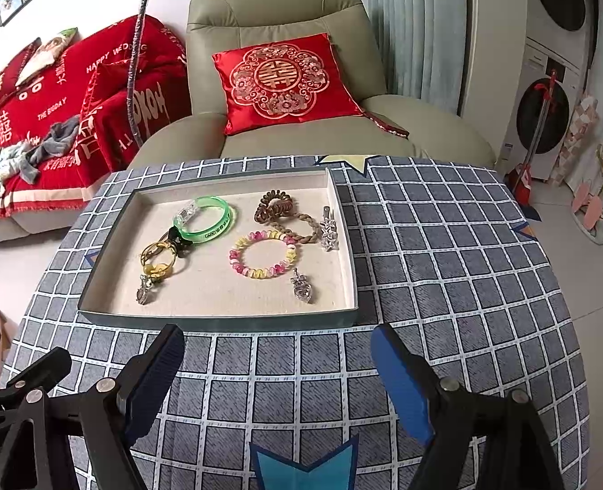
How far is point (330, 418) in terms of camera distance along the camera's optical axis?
0.626 feet

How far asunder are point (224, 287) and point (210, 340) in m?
0.06

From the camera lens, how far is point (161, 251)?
312 millimetres

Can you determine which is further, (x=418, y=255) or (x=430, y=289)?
(x=418, y=255)

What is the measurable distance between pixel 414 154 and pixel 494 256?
1.239 ft

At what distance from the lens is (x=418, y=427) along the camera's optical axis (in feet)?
0.22

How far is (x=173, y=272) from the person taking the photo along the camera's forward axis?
0.29 metres

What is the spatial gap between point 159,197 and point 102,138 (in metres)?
0.58

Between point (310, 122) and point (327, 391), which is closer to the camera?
point (327, 391)

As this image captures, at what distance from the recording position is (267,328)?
0.24 meters

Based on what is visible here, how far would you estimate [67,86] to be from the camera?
0.96 metres

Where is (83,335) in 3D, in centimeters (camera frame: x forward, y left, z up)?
(23.6, 25.1, -10.5)

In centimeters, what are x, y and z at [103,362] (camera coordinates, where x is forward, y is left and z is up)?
(21.7, 20.7, -12.4)

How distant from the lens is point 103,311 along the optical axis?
0.25m

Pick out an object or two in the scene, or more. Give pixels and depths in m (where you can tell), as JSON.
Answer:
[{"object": "red cushion", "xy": [284, 78], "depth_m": 0.745}, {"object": "silver pendant", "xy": [302, 288], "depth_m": 0.271}, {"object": "green armchair", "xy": [284, 37], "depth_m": 0.822}, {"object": "shallow grey tray", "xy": [216, 321], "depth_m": 0.226}, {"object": "brown coil tie", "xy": [277, 209]}, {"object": "silver clip", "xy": [329, 231], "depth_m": 0.317}]

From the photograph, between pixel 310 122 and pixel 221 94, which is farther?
pixel 221 94

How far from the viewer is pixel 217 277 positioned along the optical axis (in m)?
0.28

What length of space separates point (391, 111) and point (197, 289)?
2.571ft
